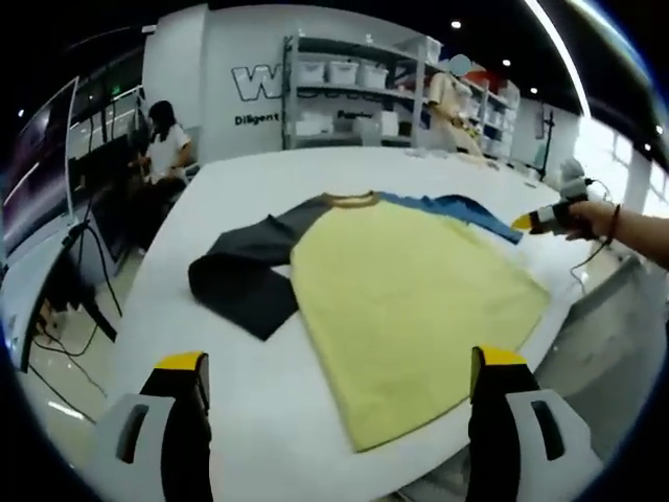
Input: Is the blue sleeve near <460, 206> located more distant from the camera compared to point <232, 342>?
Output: Yes
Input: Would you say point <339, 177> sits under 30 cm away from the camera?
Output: No
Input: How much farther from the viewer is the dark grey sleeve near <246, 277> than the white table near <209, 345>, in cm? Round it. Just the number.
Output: 8
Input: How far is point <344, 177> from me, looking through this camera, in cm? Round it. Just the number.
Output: 64
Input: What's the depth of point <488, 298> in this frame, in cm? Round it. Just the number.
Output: 25
